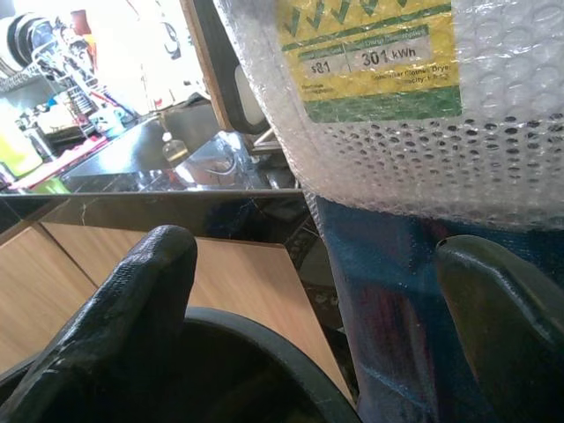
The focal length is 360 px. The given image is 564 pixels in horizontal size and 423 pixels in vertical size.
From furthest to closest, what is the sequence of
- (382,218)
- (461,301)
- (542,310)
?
(382,218)
(461,301)
(542,310)

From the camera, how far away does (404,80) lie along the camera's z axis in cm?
14.5

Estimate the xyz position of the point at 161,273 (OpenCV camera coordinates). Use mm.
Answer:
(-26, 13, 73)

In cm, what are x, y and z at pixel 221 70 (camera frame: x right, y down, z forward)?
(-6.7, -14.5, 37.0)

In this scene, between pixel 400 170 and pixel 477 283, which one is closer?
pixel 477 283

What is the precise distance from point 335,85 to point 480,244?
0.108 m

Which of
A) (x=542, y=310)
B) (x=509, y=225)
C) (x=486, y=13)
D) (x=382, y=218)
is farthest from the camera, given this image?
(x=382, y=218)

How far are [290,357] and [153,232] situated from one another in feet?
0.265

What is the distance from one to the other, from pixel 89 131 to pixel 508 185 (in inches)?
56.15

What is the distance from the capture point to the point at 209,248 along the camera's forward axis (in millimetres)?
586

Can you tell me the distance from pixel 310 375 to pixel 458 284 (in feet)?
0.228

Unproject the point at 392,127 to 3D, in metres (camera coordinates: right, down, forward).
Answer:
(0.050, -0.038, 0.165)

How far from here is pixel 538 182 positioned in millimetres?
149

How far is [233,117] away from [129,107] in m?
1.107

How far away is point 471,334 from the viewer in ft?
0.276

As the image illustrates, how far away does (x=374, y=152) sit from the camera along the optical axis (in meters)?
0.183

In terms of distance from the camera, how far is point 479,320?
0.262 ft

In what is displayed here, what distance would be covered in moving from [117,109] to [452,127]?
4.498ft

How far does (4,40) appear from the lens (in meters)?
1.250

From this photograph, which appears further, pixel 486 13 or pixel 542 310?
pixel 486 13

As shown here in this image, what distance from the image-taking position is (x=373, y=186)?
202 millimetres

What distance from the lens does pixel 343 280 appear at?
1.073 ft

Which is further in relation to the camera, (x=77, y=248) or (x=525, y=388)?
(x=77, y=248)
